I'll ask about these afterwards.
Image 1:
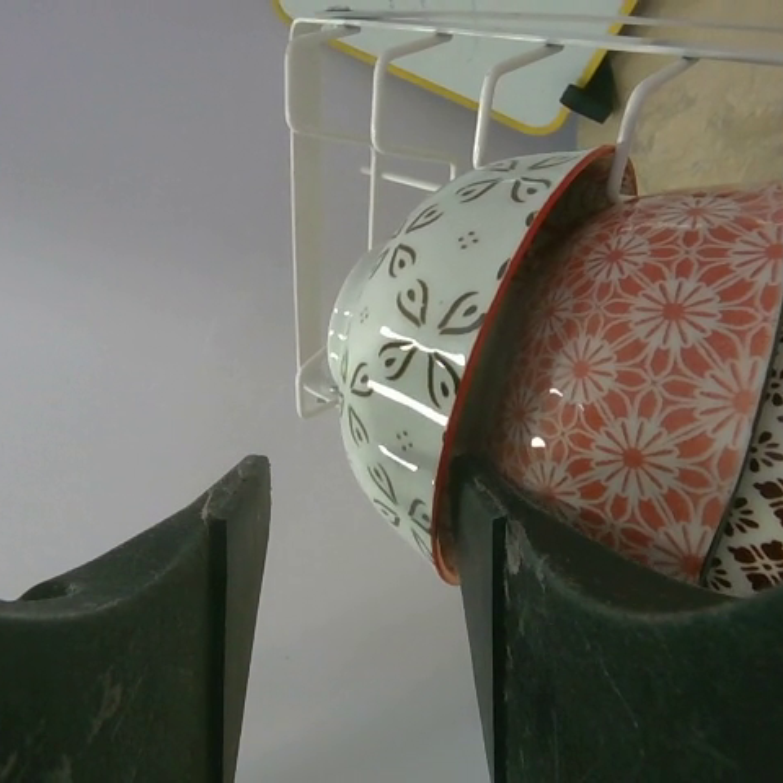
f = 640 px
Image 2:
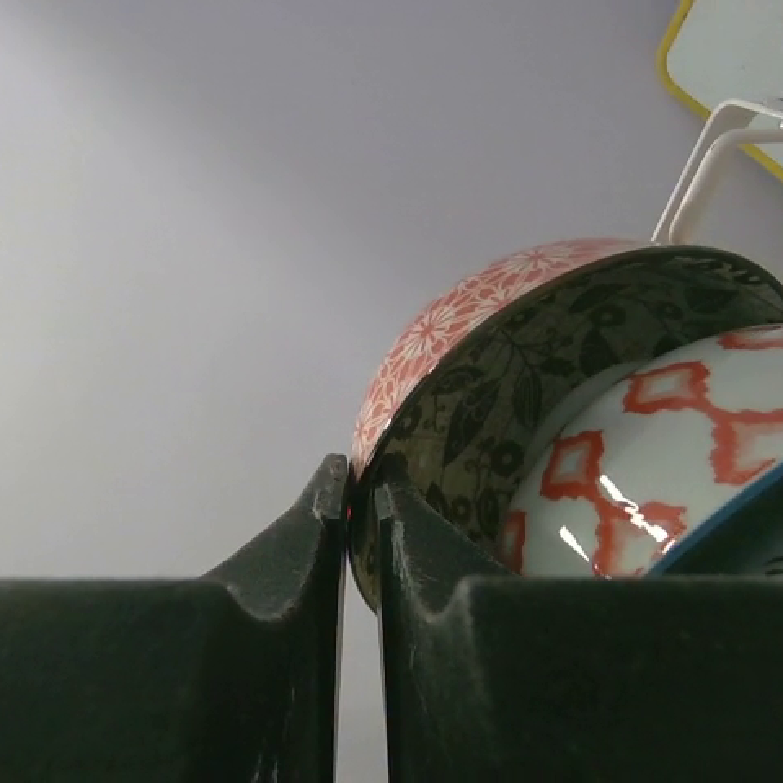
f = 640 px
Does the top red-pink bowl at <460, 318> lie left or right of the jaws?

right

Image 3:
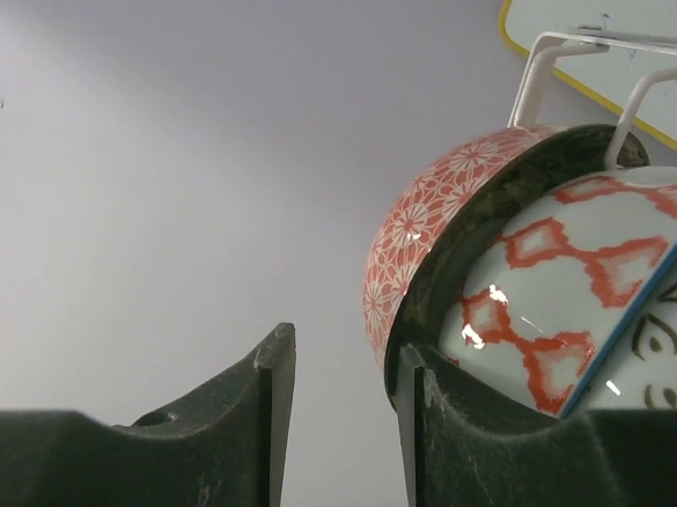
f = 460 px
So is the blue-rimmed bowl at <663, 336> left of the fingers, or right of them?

right

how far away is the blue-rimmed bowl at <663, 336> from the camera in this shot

3.2 in

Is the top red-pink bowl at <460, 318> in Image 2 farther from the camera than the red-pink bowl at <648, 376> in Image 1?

yep

